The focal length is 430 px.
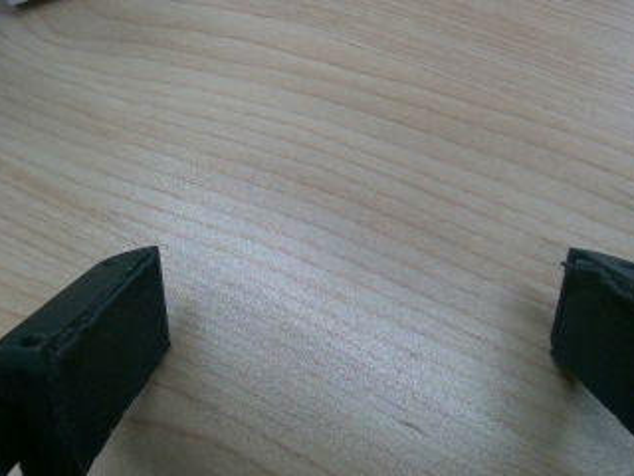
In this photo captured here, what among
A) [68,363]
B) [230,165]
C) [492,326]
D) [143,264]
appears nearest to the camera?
[68,363]

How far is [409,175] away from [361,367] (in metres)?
0.05

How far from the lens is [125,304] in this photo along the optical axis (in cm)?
7.2

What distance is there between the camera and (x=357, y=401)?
92 mm

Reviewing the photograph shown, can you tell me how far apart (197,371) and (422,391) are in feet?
0.16

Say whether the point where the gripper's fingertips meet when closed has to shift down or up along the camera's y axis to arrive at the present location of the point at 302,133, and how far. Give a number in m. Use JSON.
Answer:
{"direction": "up", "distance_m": 0.036}

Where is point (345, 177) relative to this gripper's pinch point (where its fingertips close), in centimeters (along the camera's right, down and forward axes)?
(-0.2, -2.3, 0.5)

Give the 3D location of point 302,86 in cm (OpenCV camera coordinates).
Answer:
(-0.4, -4.7, 13.2)

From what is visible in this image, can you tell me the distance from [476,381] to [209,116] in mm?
101

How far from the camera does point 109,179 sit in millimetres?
118

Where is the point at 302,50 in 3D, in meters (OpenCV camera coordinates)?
(-0.005, -0.061, 0.139)

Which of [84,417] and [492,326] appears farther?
[492,326]

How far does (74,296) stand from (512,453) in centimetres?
8.7

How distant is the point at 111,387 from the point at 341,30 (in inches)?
4.95

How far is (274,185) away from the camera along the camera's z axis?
11.6 cm

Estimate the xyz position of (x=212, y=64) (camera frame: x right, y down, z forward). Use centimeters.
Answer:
(-3.3, -5.5, 13.7)

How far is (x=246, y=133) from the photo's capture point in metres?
0.12

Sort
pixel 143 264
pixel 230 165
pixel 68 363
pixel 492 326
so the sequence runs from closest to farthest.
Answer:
pixel 68 363
pixel 143 264
pixel 492 326
pixel 230 165

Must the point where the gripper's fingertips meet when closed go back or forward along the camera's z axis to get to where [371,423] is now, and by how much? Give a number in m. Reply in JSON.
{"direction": "back", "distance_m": 0.022}

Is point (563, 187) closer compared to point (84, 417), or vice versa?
point (84, 417)

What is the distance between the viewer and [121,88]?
0.13 m

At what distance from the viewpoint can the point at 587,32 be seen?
140 millimetres

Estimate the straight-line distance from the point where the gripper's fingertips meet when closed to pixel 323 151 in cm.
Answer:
3.3

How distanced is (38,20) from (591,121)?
18.2 cm

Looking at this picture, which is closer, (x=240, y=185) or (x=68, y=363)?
(x=68, y=363)

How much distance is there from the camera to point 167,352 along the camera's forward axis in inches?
3.82

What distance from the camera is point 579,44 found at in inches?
5.43
